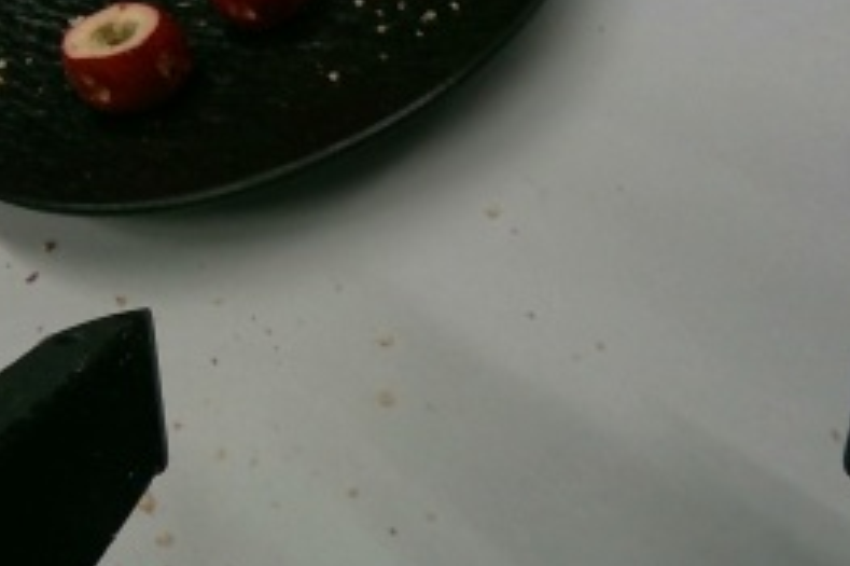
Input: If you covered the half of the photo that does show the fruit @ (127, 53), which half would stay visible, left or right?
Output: right
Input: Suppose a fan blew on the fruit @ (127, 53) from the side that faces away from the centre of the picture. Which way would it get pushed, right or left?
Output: right
